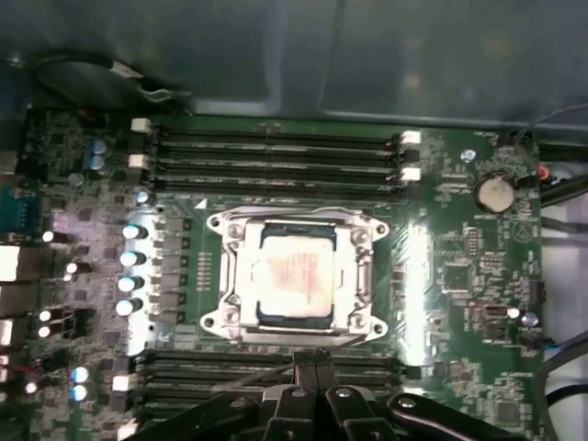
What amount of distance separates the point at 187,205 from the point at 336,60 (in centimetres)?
11.1

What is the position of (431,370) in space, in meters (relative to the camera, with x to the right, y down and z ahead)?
(0.078, 0.082, 0.202)

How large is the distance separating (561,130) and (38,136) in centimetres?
30.8

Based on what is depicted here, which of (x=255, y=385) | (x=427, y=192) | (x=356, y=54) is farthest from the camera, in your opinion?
(x=427, y=192)

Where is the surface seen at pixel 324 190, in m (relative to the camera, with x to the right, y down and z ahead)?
(0.019, -0.019, 0.208)

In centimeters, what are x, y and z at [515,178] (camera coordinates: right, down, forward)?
(13.3, -2.7, 21.5)

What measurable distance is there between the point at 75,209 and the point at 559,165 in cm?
29.7

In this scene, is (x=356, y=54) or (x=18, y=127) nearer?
(x=356, y=54)

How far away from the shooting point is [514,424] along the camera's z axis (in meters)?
0.201

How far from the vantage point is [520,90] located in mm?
173

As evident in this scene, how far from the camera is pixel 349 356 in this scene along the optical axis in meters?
0.201

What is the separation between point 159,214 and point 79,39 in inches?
3.63

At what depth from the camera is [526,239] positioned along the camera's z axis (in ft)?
0.694

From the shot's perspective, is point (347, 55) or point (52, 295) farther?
point (52, 295)

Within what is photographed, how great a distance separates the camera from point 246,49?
152 mm

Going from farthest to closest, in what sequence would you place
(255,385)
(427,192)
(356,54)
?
(427,192), (255,385), (356,54)

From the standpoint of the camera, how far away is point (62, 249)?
20.3 cm

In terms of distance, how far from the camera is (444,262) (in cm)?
20.9

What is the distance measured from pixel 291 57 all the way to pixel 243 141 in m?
0.065

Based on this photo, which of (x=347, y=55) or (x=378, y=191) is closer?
(x=347, y=55)

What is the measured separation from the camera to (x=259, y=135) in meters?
0.210

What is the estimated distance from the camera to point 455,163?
21.5cm

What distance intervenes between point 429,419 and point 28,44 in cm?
20.2
